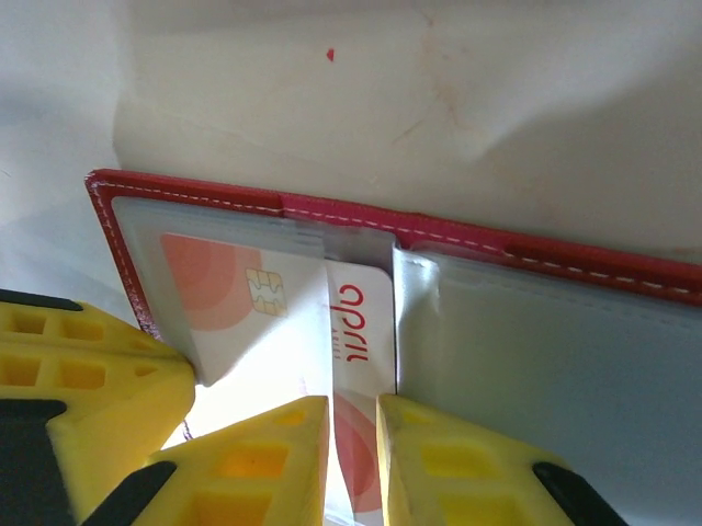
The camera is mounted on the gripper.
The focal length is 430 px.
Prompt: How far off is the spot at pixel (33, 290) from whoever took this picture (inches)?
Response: The depth is 7 inches.

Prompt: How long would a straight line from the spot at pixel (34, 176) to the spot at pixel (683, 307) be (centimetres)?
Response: About 17 centimetres, straight-line.

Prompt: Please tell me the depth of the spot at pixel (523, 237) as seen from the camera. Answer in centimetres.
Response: Roughly 7 centimetres from the viewpoint.

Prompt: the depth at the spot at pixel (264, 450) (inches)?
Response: It's 3 inches away.

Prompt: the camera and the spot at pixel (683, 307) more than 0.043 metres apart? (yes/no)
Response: Yes.

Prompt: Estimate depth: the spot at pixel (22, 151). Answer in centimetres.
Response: Roughly 13 centimetres.

